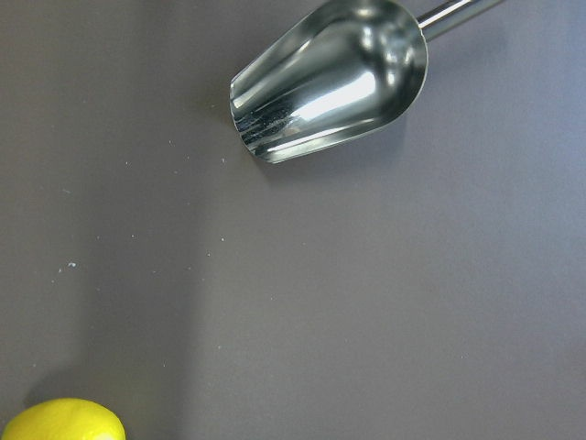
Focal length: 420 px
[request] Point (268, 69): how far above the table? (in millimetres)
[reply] 25 mm.
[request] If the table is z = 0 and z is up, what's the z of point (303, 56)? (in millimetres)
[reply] 29 mm.
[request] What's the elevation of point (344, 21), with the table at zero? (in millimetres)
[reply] 33 mm.
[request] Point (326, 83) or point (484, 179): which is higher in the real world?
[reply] Point (326, 83).
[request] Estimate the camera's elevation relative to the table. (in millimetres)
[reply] 340 mm.
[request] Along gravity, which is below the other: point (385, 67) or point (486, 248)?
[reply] Point (486, 248).
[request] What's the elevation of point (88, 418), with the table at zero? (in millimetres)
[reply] 24 mm.
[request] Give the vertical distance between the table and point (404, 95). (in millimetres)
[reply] 36 mm.
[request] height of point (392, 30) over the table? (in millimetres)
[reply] 36 mm.
